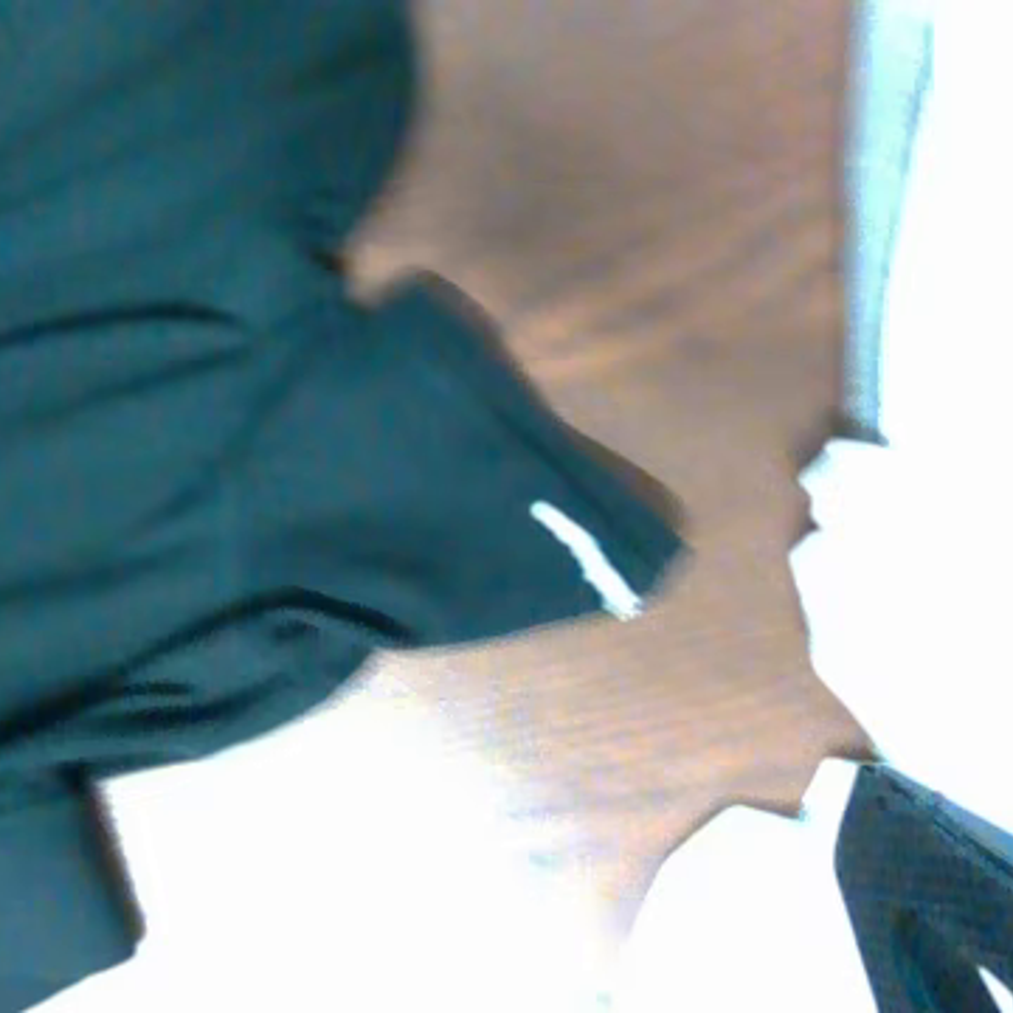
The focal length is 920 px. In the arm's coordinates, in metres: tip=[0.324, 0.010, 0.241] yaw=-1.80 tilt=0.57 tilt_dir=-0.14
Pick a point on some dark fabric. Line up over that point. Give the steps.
Dark fabric: pixel (60, 479)
Where the gripper would land: (427, 689)
Gap right in the picture ≈ -0.145 m
Gap up in the picture ≈ 0.079 m
Picture right, in the arm's axes = (cos(yaw), sin(yaw)) = (cos(-1.80), sin(-1.80)) = (-0.227, -0.974)
Picture up, in the arm's axes = (-sin(yaw), cos(yaw)) = (0.974, -0.227)
Move = gap right · picture right + gap up · picture up = -0.145 · (-0.227, -0.974) + 0.079 · (0.974, -0.227) = (0.110, 0.123) m
Goal = tip + move = (0.324, 0.010) + (0.110, 0.123) = (0.434, 0.133) m
Length of the move = √(0.110² + 0.123²) = 0.165 m
Lined up already (within 0.02 m)? 0.165 ≥ 0.02, so no
